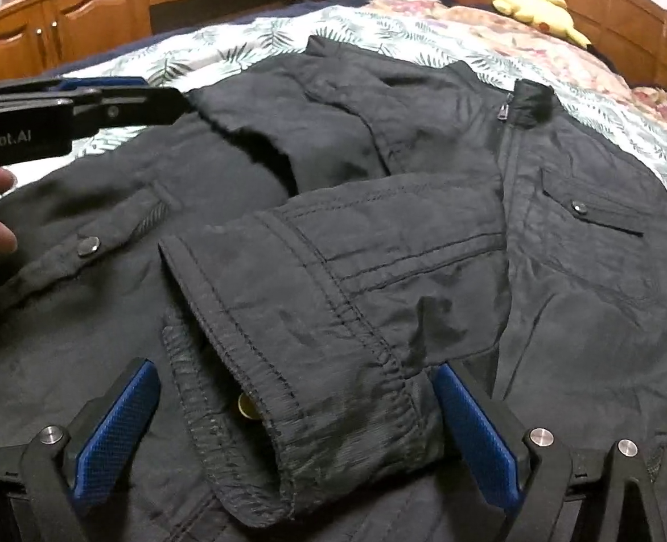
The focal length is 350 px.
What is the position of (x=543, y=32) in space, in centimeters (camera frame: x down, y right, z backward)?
(-94.2, 88.9, -98.2)

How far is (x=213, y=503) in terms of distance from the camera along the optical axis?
0.08 meters

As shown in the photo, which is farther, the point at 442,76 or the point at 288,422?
the point at 442,76

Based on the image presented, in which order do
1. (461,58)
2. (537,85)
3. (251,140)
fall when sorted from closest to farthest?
(251,140), (537,85), (461,58)

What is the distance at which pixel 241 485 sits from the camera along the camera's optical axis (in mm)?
85

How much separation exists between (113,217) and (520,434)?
20.6 cm

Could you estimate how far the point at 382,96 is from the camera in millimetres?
281

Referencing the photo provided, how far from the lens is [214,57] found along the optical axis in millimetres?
402

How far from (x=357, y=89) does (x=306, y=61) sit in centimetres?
8.4

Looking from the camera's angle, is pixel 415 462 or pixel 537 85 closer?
pixel 415 462

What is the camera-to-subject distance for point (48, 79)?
118mm

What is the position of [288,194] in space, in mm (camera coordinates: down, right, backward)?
(-43, -25, -193)

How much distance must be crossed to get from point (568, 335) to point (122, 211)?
0.814ft

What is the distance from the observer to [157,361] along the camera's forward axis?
0.11 m

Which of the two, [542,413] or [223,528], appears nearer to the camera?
[223,528]

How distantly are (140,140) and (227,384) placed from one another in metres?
0.22

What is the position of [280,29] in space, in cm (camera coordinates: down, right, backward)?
(-40.6, -7.8, -48.2)

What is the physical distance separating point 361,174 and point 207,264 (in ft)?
0.41

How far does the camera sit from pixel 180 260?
11.1cm

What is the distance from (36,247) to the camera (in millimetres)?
141

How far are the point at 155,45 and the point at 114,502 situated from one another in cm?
73.3

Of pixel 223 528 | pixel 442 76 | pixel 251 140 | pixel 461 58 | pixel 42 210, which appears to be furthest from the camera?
pixel 461 58

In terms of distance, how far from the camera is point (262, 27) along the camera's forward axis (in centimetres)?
57.3
